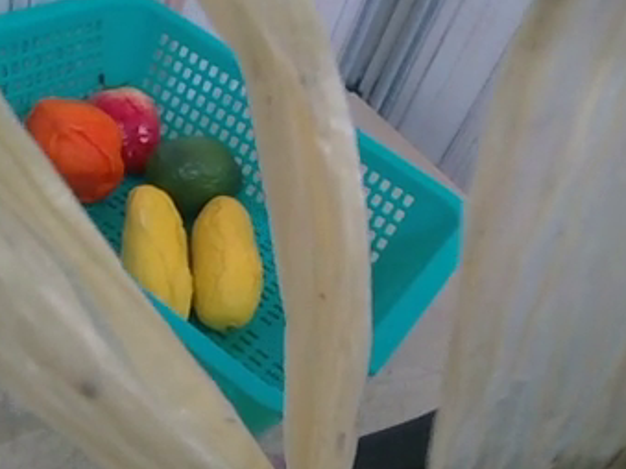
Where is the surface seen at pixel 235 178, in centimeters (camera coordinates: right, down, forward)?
(-6.1, -4.4, 56.4)

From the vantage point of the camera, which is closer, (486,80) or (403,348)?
(403,348)

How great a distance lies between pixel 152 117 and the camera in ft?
1.92

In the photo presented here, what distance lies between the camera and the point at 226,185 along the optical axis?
552mm

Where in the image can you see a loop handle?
[264,137]

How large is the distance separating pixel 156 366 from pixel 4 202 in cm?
2.3

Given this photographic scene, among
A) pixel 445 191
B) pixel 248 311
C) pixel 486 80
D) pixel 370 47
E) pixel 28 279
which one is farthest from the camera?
pixel 370 47

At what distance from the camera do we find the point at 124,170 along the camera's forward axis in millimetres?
536

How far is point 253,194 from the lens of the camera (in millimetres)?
604

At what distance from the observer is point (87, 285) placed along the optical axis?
7.3 cm

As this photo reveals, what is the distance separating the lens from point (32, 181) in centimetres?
7.1

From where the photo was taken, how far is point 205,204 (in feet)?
1.77

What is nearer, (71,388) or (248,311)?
(71,388)

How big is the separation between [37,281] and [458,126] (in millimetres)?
779

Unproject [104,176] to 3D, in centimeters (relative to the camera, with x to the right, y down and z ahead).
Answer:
(-15.1, -4.2, 51.6)

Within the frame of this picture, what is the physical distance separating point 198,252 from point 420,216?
0.17 meters

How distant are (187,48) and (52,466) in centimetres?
34.8

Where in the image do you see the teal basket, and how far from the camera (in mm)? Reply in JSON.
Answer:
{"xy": [421, 239], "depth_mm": 538}

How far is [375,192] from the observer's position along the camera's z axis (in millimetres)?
557
